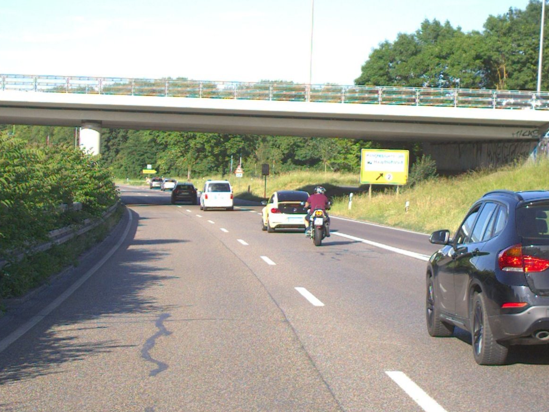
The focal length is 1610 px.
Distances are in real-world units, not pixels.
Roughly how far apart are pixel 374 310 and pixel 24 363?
24.0 feet

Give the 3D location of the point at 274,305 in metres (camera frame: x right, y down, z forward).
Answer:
(0.01, 1.31, 21.45)

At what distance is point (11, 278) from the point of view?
19064mm

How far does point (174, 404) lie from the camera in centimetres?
1154

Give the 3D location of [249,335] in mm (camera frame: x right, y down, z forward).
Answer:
(-270, 1363, 17013)

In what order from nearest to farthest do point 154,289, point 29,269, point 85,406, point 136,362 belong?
1. point 85,406
2. point 136,362
3. point 29,269
4. point 154,289

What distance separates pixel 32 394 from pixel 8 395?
177 mm

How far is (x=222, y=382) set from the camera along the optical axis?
42.1ft

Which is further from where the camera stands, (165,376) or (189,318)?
(189,318)

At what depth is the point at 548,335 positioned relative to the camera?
1263 cm

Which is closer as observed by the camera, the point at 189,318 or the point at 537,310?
the point at 537,310

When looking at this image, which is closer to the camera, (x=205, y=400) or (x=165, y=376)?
(x=205, y=400)

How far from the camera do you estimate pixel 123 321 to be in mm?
18494

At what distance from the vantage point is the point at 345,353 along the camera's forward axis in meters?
15.2

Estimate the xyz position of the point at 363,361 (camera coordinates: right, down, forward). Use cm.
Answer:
(80, 139, 1454)

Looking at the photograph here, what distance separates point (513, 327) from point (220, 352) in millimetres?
3129

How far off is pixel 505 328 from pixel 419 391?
1586 mm

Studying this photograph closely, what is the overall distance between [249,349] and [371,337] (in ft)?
6.45

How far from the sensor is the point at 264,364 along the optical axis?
14.2 metres

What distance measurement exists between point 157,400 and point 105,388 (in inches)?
32.2

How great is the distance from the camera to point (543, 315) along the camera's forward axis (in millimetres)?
12650

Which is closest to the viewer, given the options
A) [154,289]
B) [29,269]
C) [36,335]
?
[36,335]

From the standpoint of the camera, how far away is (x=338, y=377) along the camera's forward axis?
13213 mm
